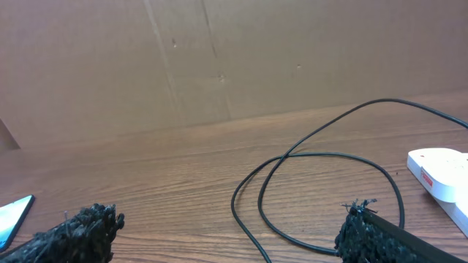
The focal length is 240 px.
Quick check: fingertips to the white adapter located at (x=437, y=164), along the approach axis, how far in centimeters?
17.5

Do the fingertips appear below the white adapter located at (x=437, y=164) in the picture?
yes

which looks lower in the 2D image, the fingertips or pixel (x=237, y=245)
pixel (x=237, y=245)

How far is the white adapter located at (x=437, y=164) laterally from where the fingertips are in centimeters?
right by 25.1

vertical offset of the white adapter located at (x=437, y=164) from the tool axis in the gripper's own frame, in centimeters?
down by 8.7

